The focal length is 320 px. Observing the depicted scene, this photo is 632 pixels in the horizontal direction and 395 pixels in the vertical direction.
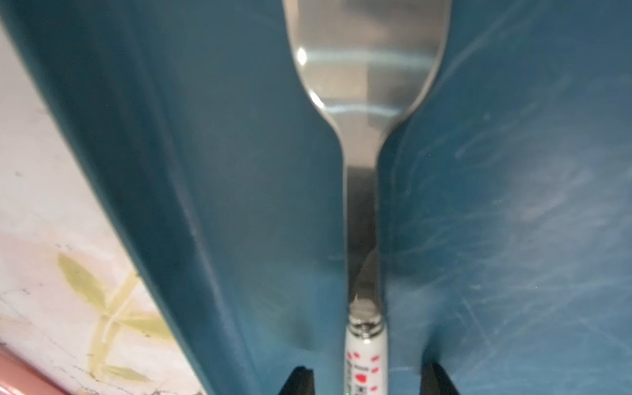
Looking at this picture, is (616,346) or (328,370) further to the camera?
(328,370)

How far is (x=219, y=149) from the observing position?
70 mm

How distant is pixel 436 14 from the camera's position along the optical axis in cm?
4.3

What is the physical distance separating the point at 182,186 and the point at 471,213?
63 mm

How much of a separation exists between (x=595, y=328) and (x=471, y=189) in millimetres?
51

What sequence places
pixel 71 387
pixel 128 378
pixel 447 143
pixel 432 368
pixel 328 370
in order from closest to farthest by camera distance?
pixel 447 143 → pixel 432 368 → pixel 328 370 → pixel 128 378 → pixel 71 387

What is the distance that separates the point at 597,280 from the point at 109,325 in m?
0.158

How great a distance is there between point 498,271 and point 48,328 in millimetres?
168

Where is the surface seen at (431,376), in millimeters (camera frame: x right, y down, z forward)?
(31, 45, 83)

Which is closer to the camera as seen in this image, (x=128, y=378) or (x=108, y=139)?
(x=108, y=139)

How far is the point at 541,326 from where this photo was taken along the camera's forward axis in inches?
2.86

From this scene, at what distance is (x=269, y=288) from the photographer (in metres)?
0.093

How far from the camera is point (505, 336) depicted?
0.078 metres

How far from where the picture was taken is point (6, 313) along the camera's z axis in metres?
0.146

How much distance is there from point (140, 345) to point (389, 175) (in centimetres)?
12.7

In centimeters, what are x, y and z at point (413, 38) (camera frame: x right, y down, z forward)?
(1.4, -2.1, 4.4)

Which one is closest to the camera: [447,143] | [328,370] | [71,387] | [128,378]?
[447,143]

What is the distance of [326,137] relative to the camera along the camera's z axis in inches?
2.43

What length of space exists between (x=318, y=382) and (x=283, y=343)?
24mm

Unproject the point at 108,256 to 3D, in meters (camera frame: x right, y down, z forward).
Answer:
(-0.061, 0.017, 0.109)

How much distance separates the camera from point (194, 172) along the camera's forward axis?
76mm

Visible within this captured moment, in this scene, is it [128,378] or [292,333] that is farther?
[128,378]

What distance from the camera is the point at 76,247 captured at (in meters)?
0.110
